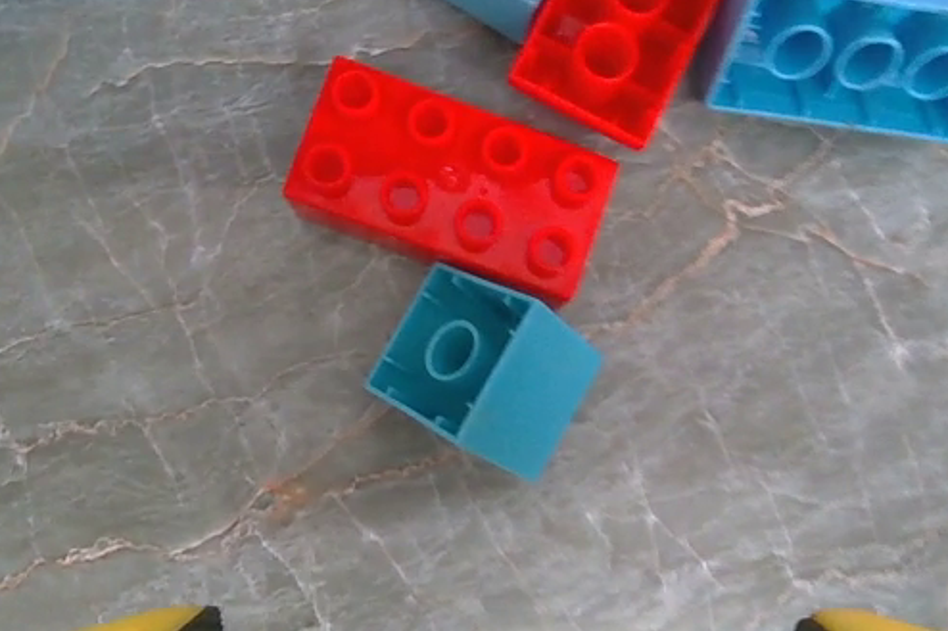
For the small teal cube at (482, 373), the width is 0.041 meters.
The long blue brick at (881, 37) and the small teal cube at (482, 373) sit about 0.108 meters from each other.
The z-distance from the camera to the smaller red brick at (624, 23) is 0.158 meters.
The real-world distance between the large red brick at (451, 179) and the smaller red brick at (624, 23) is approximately 0.049 meters.
